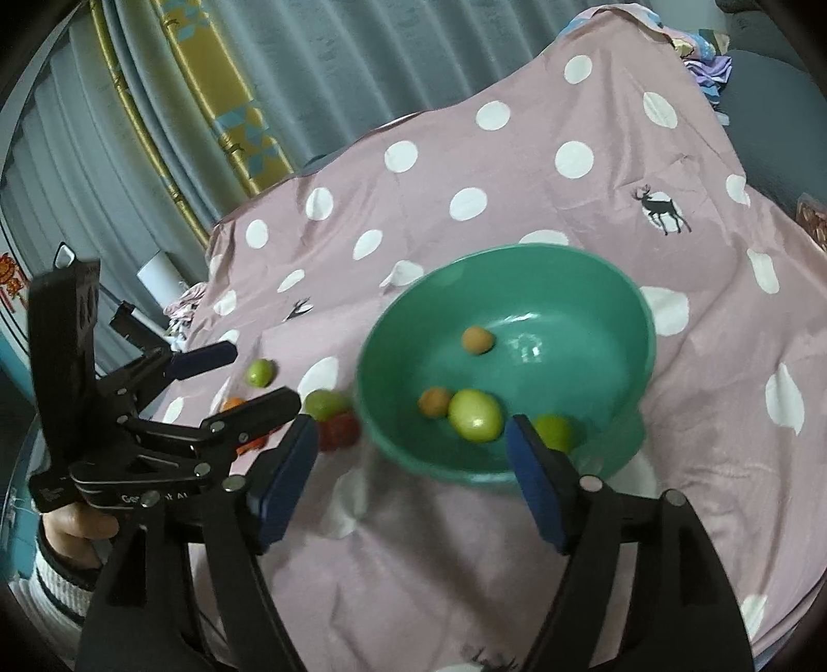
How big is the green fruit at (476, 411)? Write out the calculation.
Physical size ≈ 3.8 cm
Opposite edges: (476, 390), (476, 442)
Apparent size = 442 - 390 = 52 px
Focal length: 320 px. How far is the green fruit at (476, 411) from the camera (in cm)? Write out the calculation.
Distance from the camera = focal length × physical size / apparent size = 320 × 3.8 / 52 = 23.4 cm
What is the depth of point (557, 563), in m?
0.142
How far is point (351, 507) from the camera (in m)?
0.193
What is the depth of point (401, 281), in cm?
41.5
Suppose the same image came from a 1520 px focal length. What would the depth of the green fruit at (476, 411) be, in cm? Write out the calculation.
Distance from the camera = focal length × physical size / apparent size = 1520 × 3.8 / 52 = 111.1 cm
